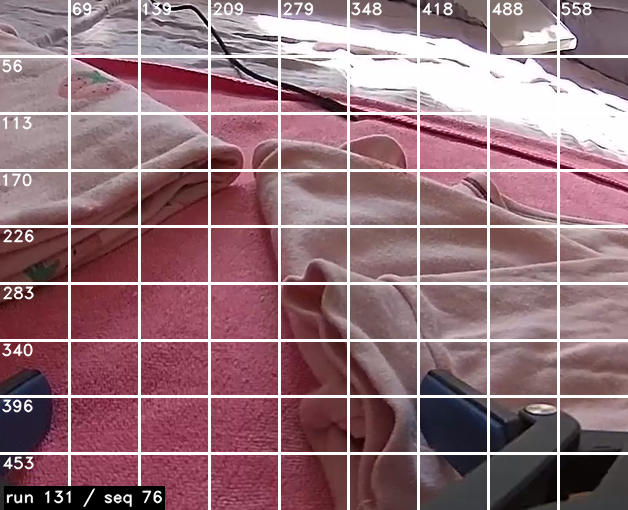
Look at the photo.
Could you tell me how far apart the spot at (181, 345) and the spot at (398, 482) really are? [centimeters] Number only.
7.7
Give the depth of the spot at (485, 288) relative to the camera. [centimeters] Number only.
20.1
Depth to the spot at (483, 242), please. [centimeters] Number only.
23.4
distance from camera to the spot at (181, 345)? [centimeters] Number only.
16.7
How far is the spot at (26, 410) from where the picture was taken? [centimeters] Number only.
11.4
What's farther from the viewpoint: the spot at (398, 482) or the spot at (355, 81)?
spot at (355, 81)
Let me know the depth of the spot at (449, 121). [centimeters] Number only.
40.0
